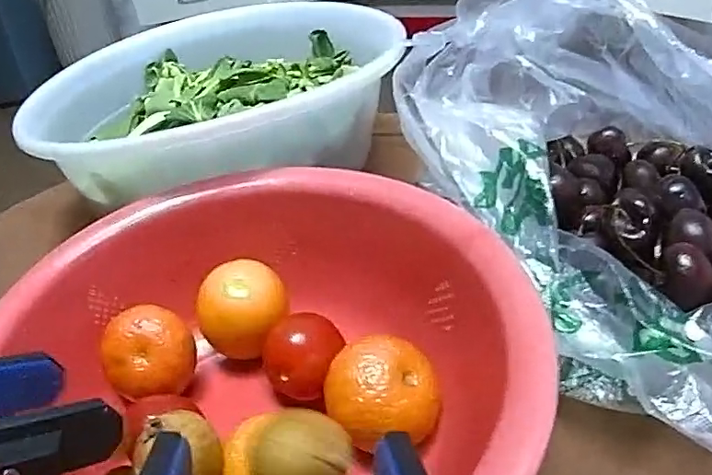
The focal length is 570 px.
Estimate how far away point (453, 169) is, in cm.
21.1
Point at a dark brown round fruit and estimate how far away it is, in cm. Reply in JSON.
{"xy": [613, 144], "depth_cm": 27.9}
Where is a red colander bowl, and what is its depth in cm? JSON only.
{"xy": [373, 252], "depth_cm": 21.9}
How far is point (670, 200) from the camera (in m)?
0.206
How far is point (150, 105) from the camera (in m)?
0.331
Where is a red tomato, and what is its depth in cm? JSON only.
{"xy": [302, 348], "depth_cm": 20.1}
